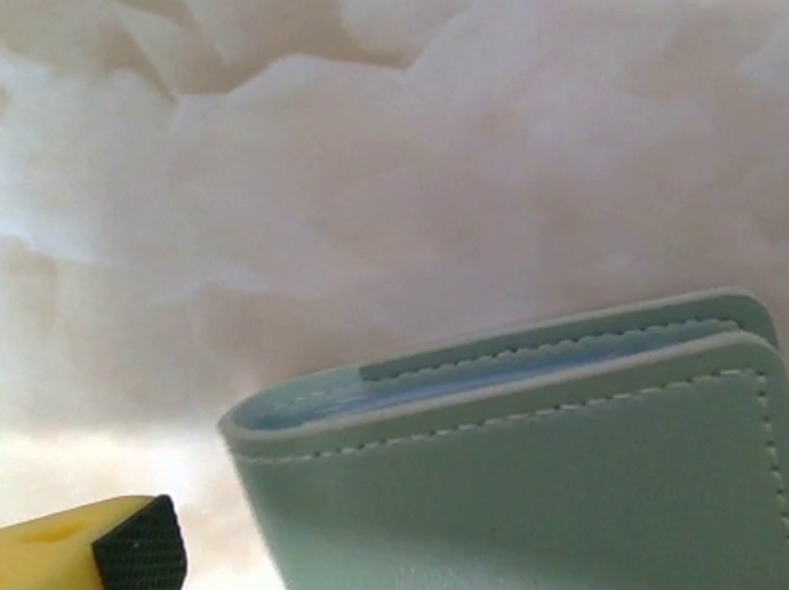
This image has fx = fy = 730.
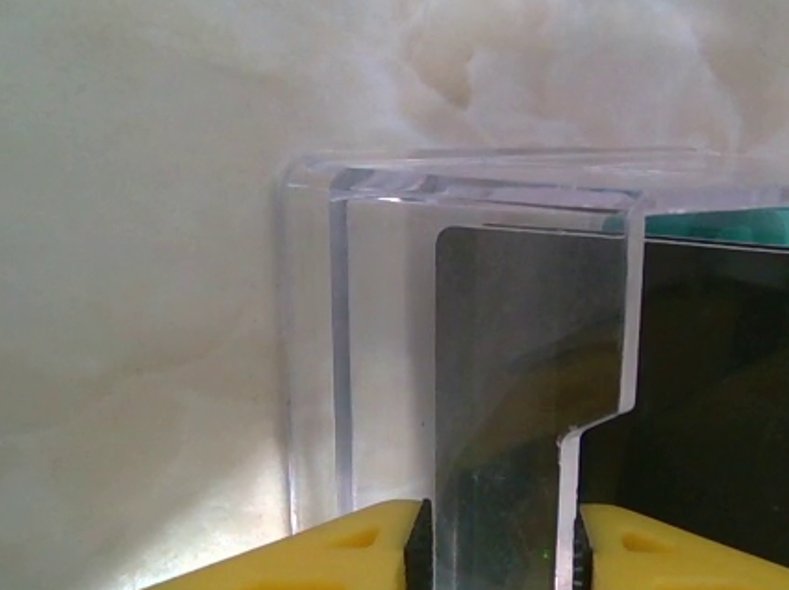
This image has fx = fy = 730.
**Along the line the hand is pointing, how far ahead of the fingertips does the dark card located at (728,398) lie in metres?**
0.007

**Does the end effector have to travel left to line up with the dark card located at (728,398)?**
No

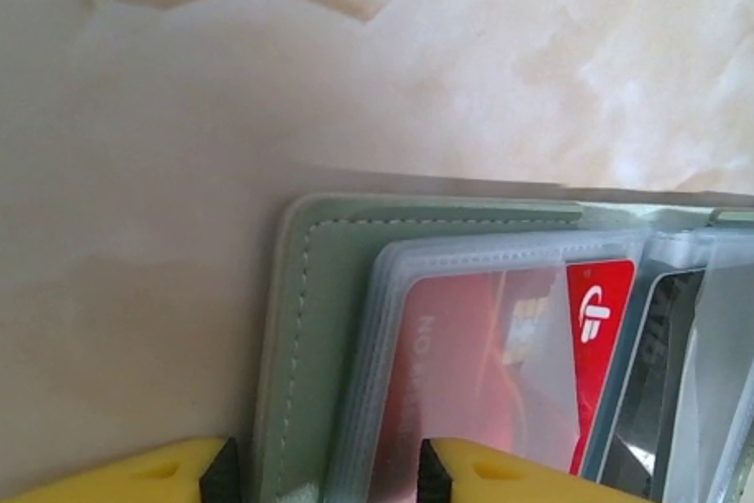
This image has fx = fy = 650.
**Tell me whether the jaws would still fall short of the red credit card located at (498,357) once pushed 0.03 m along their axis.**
No

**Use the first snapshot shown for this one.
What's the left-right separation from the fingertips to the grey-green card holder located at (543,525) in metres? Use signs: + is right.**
0.005

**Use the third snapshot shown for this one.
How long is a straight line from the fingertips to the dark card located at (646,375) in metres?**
0.077

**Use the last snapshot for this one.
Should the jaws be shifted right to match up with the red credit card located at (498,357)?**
Yes

